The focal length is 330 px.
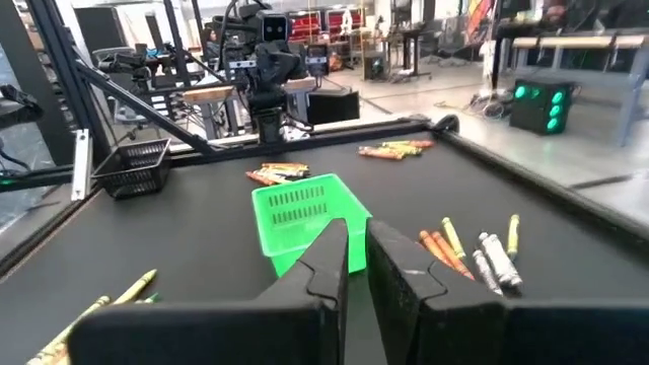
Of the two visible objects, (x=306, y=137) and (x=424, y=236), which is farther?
(x=306, y=137)

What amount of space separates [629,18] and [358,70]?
125.88 inches

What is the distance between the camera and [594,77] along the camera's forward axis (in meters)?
2.796

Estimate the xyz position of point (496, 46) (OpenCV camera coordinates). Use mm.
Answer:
(1927, -1488, 3647)

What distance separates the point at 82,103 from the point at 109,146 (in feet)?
0.308

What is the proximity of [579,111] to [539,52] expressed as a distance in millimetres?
721

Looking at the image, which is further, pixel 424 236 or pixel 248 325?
pixel 424 236

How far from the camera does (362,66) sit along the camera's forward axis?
507.7cm

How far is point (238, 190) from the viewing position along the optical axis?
57.5cm

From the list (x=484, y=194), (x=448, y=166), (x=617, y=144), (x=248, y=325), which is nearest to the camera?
(x=248, y=325)

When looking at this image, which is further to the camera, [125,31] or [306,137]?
[125,31]

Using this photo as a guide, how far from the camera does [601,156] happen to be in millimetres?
2477

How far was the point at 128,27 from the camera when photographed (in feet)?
7.887

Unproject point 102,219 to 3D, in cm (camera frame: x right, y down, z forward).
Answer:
(-35.1, 6.4, 52.0)

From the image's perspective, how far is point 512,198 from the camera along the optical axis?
0.456m

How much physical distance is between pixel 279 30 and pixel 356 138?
0.959 feet

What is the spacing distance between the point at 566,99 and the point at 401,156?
310.4 cm

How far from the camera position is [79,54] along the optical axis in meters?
0.629

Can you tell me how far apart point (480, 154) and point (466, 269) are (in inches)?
12.50

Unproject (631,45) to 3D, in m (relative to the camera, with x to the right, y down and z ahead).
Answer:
(2.319, -1.012, 2.468)

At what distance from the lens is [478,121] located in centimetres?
360.4

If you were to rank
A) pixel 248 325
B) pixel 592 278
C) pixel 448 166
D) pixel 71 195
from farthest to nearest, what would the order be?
pixel 71 195 > pixel 448 166 > pixel 592 278 > pixel 248 325

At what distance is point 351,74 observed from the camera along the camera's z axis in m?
5.278
